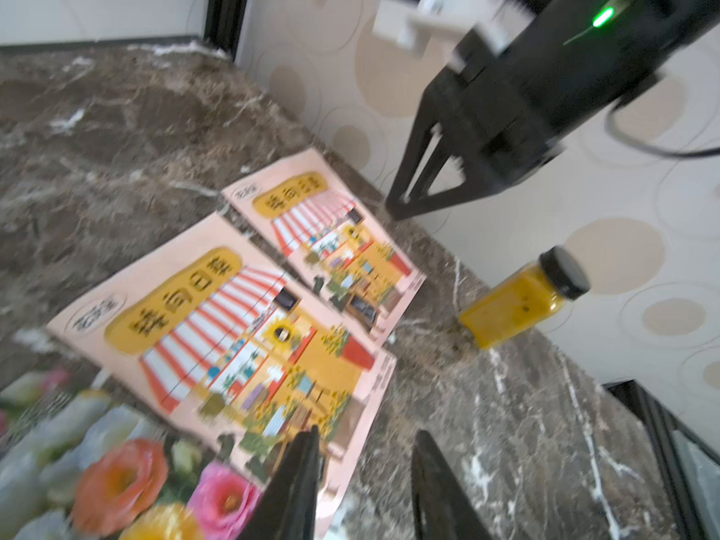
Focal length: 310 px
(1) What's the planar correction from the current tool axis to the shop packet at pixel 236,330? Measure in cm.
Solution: 7.9 cm left / 3.0 cm down
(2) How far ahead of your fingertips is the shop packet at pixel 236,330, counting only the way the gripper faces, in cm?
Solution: 9.5 cm
